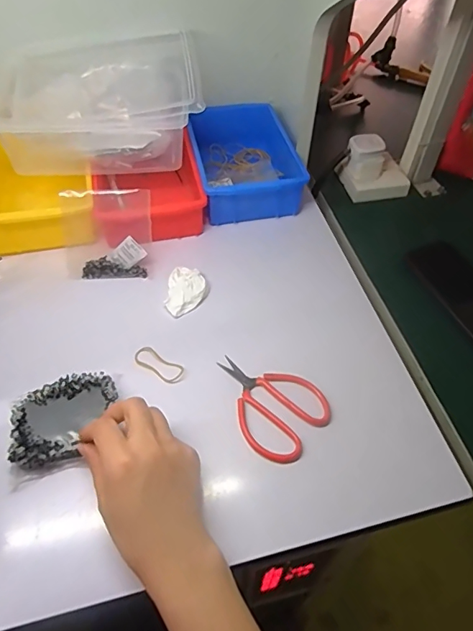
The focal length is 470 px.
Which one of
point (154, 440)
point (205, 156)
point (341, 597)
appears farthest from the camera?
point (341, 597)

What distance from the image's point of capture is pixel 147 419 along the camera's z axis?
0.391 meters

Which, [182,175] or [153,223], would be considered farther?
[182,175]

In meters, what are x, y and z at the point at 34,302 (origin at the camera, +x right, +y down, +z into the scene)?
(-0.232, -0.018, 0.543)

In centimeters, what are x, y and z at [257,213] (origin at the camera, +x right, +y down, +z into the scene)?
(2.8, -13.8, 60.9)

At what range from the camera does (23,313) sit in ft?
1.755

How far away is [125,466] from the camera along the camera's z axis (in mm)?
354

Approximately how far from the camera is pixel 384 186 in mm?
685

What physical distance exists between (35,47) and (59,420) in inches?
18.89

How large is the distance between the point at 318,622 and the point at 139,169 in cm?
98.4

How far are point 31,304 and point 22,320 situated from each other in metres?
0.021

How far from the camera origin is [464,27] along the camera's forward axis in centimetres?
53.2

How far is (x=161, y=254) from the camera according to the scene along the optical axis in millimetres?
577

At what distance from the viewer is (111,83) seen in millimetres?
578

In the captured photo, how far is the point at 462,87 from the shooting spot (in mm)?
597

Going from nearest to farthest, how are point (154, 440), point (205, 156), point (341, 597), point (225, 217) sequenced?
point (154, 440), point (225, 217), point (205, 156), point (341, 597)

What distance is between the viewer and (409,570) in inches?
44.88

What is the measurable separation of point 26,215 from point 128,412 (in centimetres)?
26.8

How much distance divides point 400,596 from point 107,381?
0.984m

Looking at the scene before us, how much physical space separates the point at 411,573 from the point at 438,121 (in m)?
0.993

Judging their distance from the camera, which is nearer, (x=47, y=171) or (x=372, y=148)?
(x=47, y=171)

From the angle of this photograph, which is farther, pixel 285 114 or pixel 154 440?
pixel 285 114

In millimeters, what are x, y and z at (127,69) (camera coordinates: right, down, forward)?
(-140, -316, 568)
